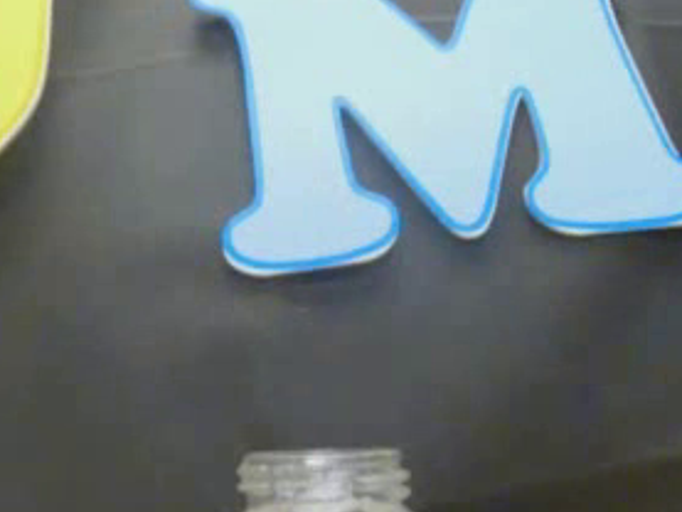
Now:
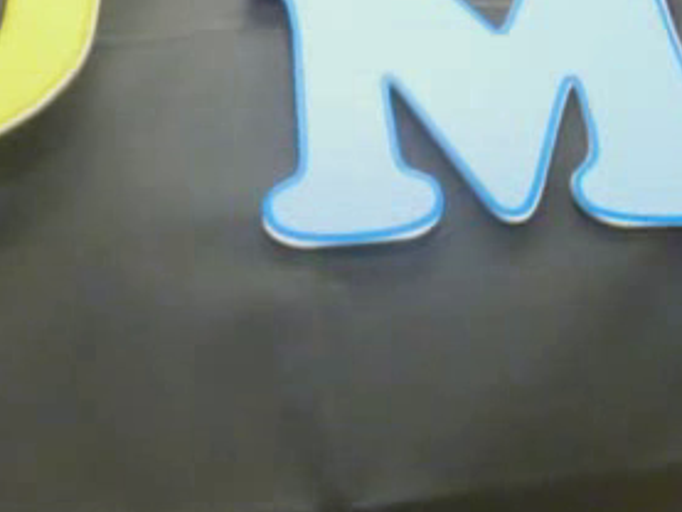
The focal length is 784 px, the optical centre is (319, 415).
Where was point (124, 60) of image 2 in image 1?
[78, 94]
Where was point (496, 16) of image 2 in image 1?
[442, 30]
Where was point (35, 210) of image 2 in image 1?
[0, 251]
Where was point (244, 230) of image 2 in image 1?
[206, 261]
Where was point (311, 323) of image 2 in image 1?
[278, 349]
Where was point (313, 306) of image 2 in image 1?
[279, 332]
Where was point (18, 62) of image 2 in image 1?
out of view
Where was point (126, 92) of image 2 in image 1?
[82, 127]
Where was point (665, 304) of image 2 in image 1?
[623, 309]
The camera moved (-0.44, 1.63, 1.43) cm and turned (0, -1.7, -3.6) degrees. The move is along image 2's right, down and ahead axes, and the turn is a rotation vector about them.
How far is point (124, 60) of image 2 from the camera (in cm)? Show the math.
In image 1: (78, 94)
Lens distortion: too large to triangulate
Estimated depth ≈ 50.2 cm
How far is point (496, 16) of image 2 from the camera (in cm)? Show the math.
In image 1: (442, 30)
Lens distortion: too large to triangulate
Estimated depth ≈ 51.4 cm
